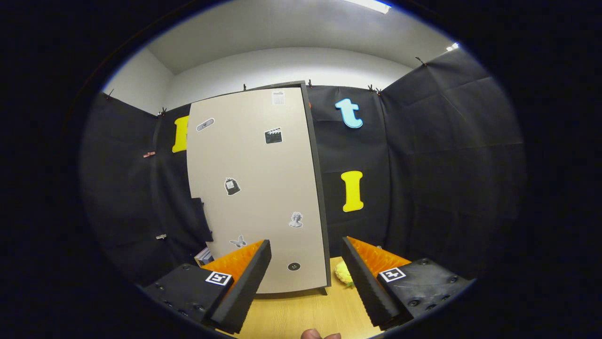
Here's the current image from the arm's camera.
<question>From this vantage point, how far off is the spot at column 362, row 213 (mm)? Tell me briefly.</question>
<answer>Depth: 1051 millimeters.</answer>
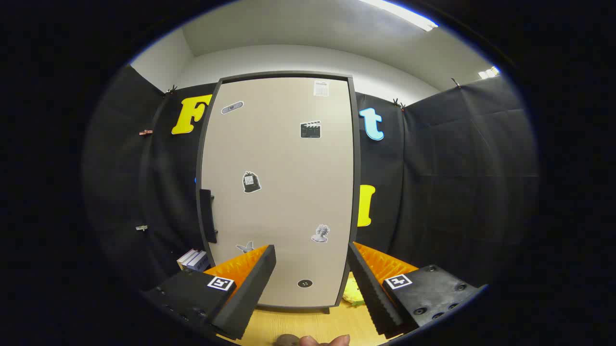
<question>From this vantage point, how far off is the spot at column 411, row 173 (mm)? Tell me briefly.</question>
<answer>Depth: 847 millimeters.</answer>
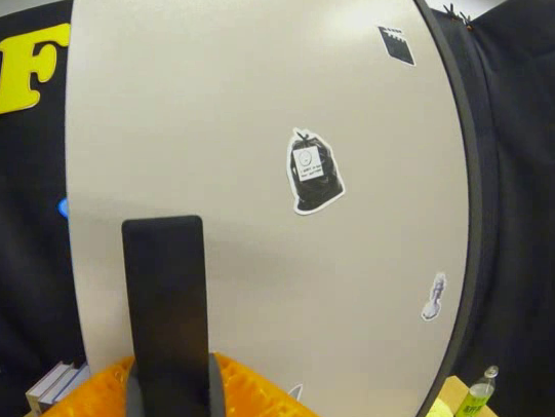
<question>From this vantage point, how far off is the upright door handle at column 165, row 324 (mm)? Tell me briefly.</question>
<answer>Depth: 107 millimeters.</answer>
